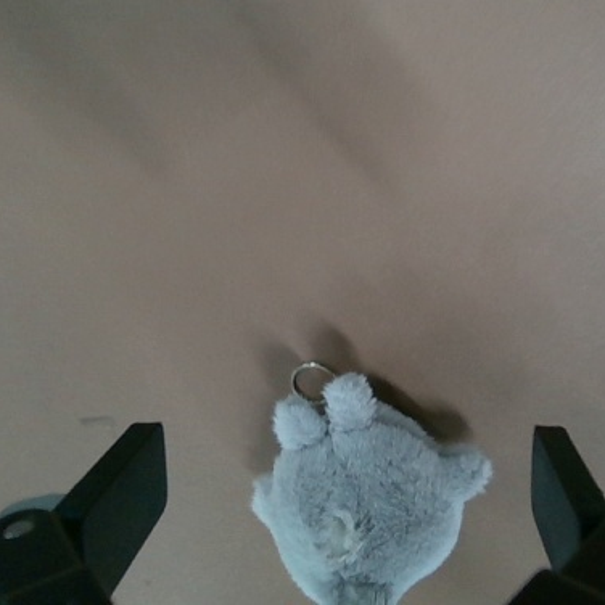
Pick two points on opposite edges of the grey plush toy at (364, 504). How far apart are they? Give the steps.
True size ≈ 8.9 cm
Opposite edges: (281, 451), (444, 557)
Size in pixels = sqrt((444 - 281)^2 + (557 - 451)^2) = 194 px
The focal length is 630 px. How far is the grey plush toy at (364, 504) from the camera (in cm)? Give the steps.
Depth = focal length * true size / size in pixels = 630 * 8.9 / 194 = 28.9 cm
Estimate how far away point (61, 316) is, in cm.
31.6
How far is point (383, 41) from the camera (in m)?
0.256
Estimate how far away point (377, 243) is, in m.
0.286
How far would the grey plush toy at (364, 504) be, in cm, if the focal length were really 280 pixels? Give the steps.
Depth = focal length * true size / size in pixels = 280 * 8.9 / 194 = 12.8 cm
